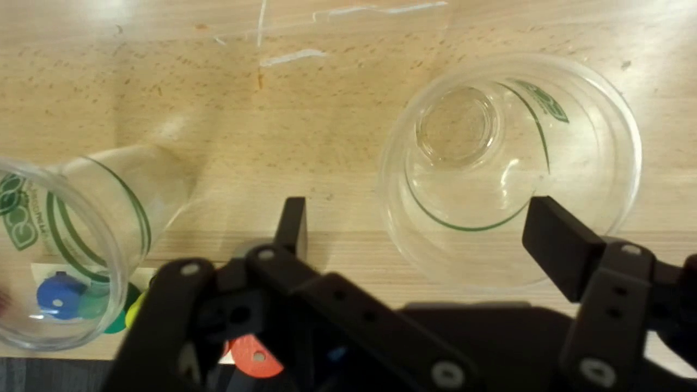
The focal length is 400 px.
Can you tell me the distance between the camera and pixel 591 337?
7.4cm

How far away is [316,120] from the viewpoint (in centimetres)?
25.3

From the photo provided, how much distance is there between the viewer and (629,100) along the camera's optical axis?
0.236m

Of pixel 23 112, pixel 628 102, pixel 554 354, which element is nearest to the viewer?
pixel 554 354

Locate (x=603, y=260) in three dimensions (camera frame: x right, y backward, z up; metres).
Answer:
(0.071, -0.112, -0.018)

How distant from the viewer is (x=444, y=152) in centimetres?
25.4

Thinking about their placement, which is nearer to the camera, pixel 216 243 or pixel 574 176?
pixel 574 176

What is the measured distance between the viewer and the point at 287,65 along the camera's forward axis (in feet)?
0.797

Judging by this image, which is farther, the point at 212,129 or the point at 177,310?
the point at 212,129

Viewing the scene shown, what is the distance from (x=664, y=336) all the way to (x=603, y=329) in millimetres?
60

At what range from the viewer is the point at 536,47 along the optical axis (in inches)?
9.03

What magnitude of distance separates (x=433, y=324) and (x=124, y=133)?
262 mm

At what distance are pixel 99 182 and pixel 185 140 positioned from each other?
0.276ft

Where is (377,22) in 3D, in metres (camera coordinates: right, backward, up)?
(0.016, -0.230, 0.101)

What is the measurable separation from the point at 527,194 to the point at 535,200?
4.50 inches

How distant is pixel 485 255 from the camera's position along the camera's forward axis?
278 millimetres

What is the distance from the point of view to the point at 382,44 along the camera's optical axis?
0.768ft

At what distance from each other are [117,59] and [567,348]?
0.922ft

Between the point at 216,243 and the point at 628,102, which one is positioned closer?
the point at 628,102

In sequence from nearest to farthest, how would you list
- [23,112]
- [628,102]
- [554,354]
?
1. [554,354]
2. [628,102]
3. [23,112]

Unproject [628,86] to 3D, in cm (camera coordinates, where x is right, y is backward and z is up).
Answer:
(16.2, -23.3, 6.4)

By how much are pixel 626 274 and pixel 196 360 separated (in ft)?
0.337

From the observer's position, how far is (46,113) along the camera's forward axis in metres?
0.267
